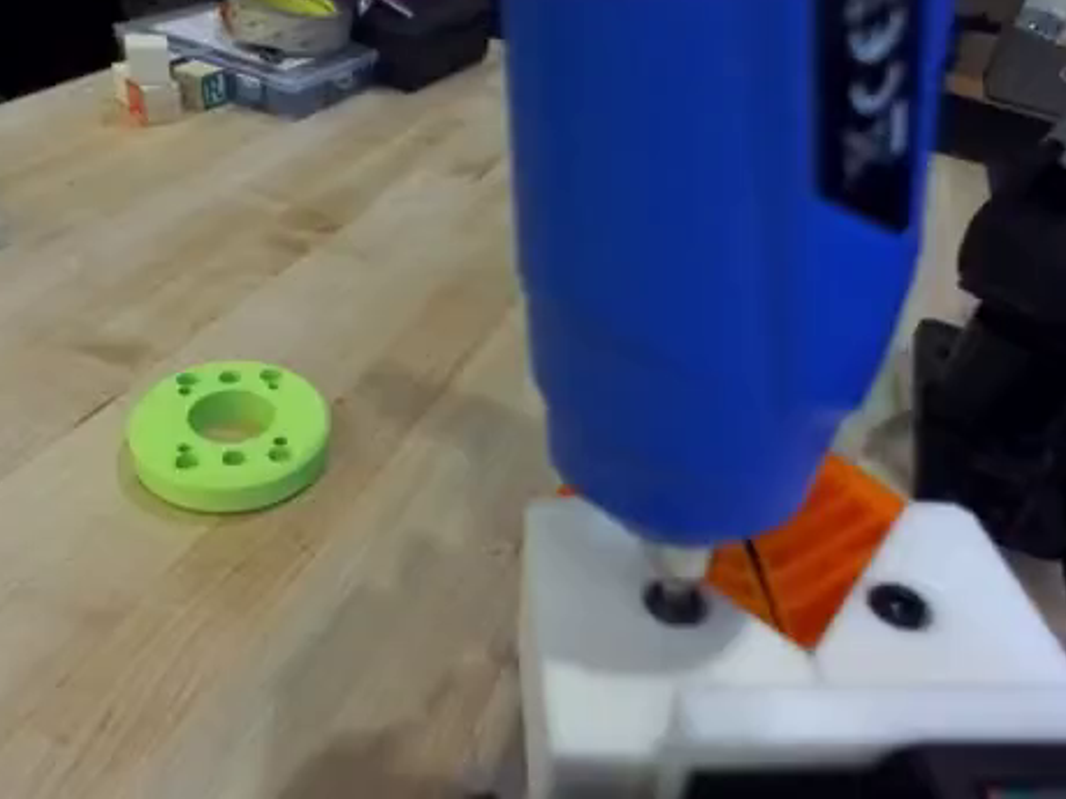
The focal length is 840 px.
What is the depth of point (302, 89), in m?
0.69
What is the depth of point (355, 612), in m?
0.33
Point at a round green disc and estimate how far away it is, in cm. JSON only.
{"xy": [230, 420], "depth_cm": 39.8}
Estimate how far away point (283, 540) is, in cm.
35.4
